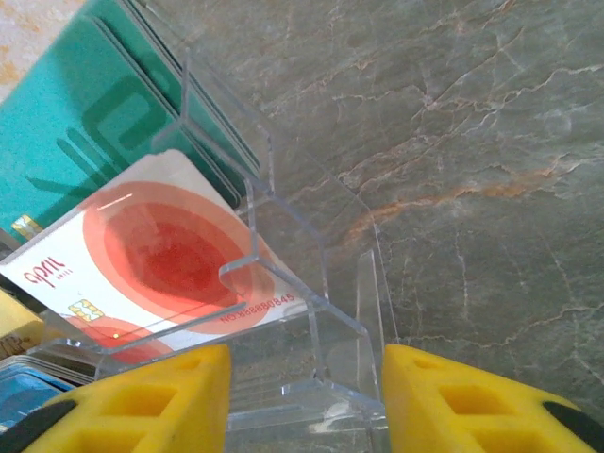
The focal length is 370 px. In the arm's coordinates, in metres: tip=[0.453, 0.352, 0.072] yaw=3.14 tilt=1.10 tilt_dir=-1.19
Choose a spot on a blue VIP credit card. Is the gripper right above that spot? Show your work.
Blue VIP credit card: at (24, 392)
Going straight down, the gripper lands at: (389, 380)
Offset right in the image ≈ -0.114 m
Offset up in the image ≈ -0.003 m
Image right, in the arm's axes = (cos(yaw), sin(yaw)) = (cos(3.14), sin(3.14)) = (-1.000, 0.002)
Image up, in the arm's axes = (-sin(yaw), cos(yaw)) = (-0.002, -1.000)
Move = offset right × image right + offset up × image up = -0.114 × (-1.000, 0.002) + (-0.003) × (-0.002, -1.000) = (0.114, 0.003) m
Target = tip + move = (0.453, 0.352) + (0.114, 0.003) = (0.567, 0.355) m
Length of the move = √(0.114² + 0.003²) = 0.114 m
Lined up (within 0.02 m)? 0.114 ≥ 0.02, so no
